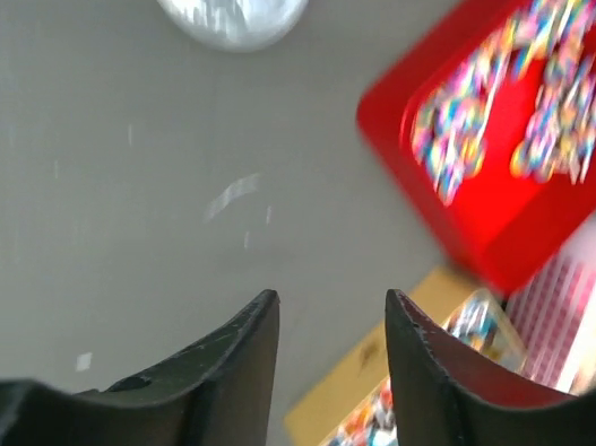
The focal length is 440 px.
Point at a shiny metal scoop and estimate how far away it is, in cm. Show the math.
Position in the image: (236, 8)
Edge pixels: (164, 9), (302, 9)
Size in pixels = 302 - 164 = 138 px
Physical size ≈ 7.2 cm
Depth = focal length * physical size / size in pixels = 440 * 7.2 / 138 = 23.0 cm
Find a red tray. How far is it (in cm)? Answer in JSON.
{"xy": [506, 223], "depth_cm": 38.9}
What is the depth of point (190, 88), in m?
0.238
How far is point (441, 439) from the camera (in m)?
0.067
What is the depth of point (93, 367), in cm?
27.2
